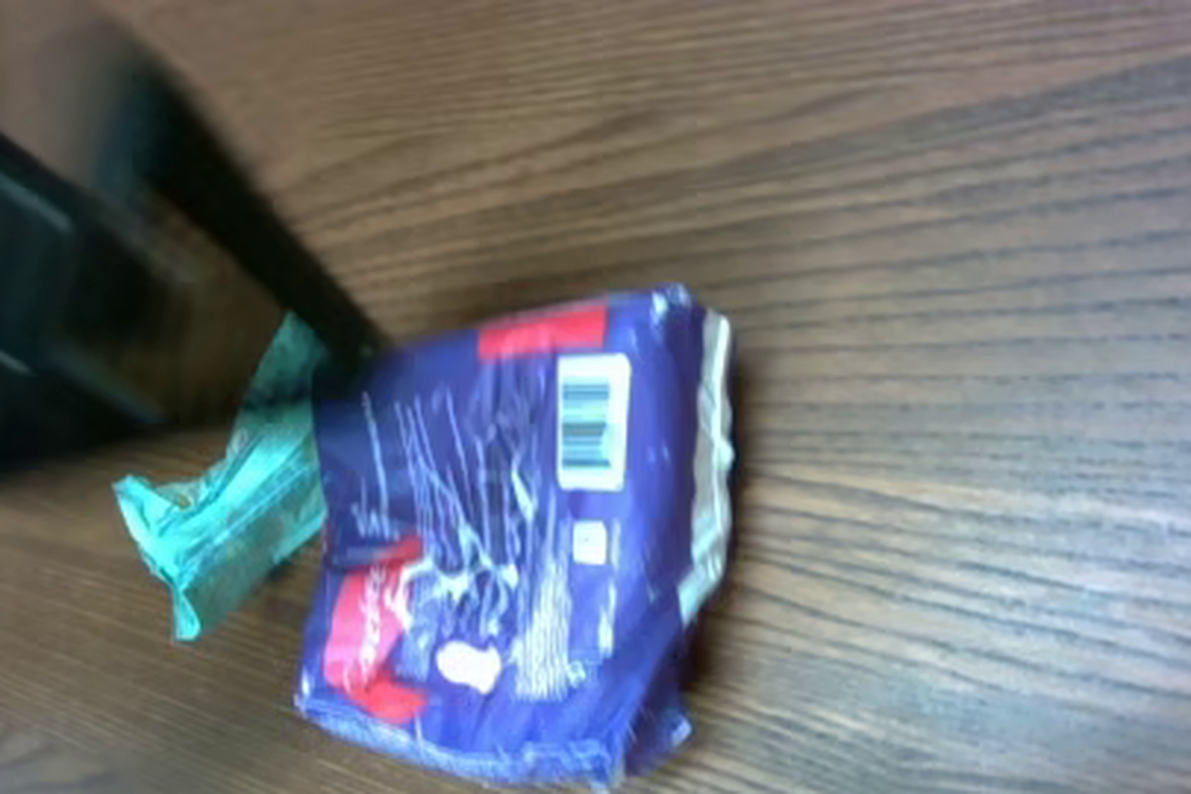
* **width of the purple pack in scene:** 12 cm
